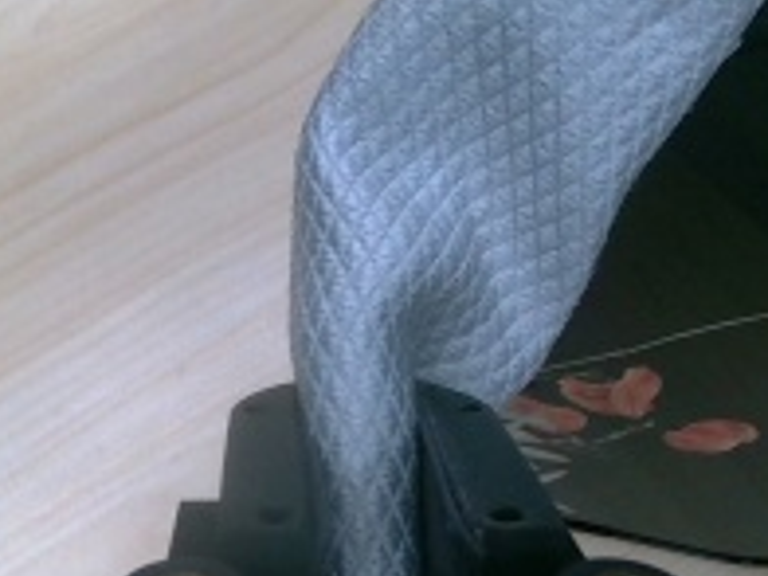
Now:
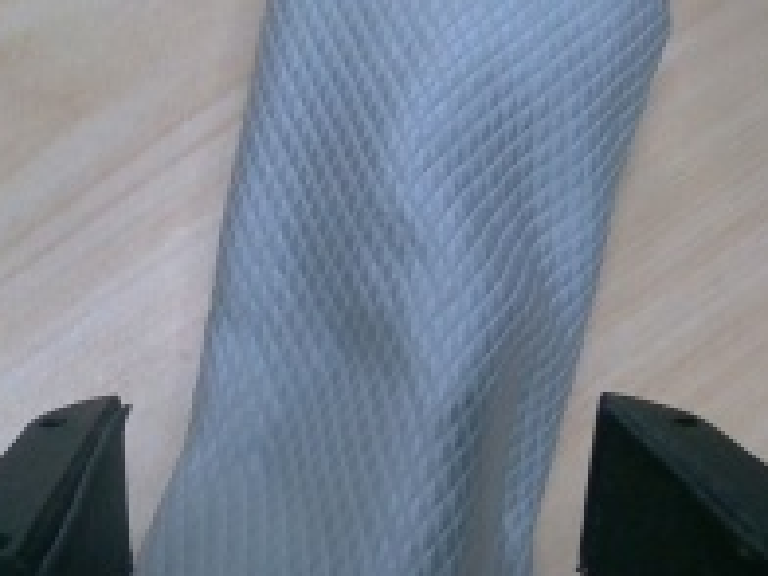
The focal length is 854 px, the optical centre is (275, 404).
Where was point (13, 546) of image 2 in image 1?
on the gripper
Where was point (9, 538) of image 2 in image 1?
on the gripper
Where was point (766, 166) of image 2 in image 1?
out of view
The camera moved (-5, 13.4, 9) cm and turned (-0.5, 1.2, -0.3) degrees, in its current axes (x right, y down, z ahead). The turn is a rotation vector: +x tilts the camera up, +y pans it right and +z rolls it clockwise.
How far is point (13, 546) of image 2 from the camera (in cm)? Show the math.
Same point in image 1: it moves with the camera, so can't triangulate
Depth ≈ 7.2 cm
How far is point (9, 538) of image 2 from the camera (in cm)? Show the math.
Same point in image 1: it moves with the camera, so can't triangulate
Depth ≈ 7.3 cm
